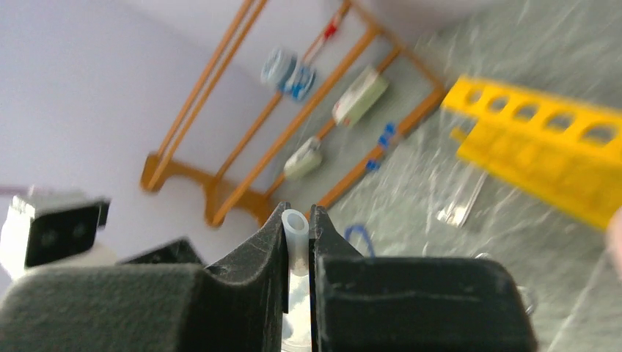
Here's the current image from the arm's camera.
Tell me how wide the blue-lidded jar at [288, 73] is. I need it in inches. Best guess: 2.3 inches.
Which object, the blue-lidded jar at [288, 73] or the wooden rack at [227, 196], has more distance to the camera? The wooden rack is farther.
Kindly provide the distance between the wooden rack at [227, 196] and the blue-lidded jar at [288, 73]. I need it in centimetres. roughly 30.3 centimetres
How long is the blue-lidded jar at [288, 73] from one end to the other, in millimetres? I'd put the blue-lidded jar at [288, 73] at 83 millimetres.
